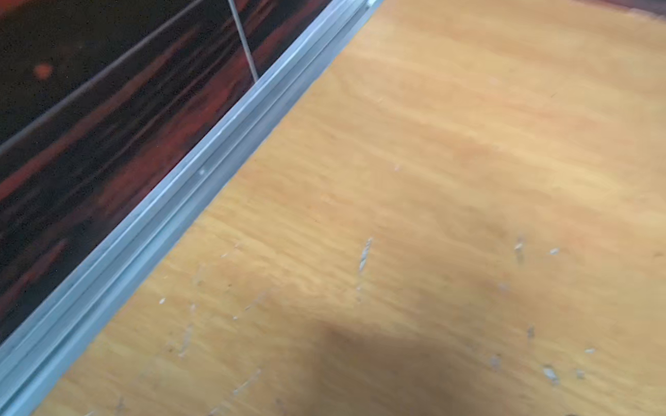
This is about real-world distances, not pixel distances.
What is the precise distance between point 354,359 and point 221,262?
90 mm

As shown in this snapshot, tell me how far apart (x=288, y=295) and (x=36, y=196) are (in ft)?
0.51

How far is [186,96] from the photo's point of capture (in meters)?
0.28

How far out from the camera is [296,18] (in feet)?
1.17

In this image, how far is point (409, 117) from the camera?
245mm

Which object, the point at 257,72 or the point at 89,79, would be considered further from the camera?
the point at 257,72

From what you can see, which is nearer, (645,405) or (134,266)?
(645,405)

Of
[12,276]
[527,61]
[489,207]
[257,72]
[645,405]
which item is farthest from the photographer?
[257,72]

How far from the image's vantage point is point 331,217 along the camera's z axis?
20.6 centimetres

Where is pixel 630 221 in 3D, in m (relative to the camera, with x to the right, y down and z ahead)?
(0.171, 0.007, 0.177)

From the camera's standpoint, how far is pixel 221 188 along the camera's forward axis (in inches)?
9.13

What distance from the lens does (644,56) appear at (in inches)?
10.05

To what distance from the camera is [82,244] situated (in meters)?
0.25

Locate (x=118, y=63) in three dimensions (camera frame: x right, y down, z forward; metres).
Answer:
(-0.127, -0.080, 0.237)

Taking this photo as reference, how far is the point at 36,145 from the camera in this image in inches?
8.47

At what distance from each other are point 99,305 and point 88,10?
0.15 m

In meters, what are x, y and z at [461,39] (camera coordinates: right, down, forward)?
(0.110, -0.132, 0.291)

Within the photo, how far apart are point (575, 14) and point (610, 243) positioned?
22.9 centimetres

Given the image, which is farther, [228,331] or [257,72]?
[257,72]

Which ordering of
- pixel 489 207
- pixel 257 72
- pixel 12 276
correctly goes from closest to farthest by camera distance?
1. pixel 489 207
2. pixel 12 276
3. pixel 257 72

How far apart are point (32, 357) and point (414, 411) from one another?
213 mm

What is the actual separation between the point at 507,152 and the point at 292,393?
184 mm

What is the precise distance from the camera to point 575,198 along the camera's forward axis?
190mm
